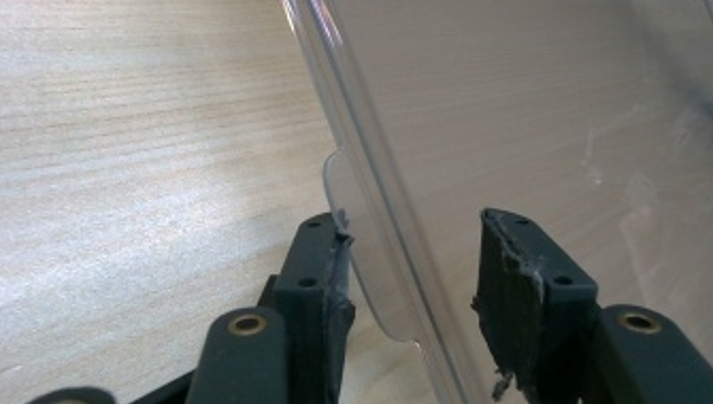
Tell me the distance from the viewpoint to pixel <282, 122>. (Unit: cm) roughly 13.4 cm
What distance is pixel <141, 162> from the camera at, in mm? roughly 110 mm
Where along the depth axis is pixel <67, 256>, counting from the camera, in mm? roughly 95 mm
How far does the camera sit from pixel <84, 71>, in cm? roughly 11.2 cm
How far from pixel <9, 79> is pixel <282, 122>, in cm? roughly 6.2 cm
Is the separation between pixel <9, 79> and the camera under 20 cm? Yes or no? yes
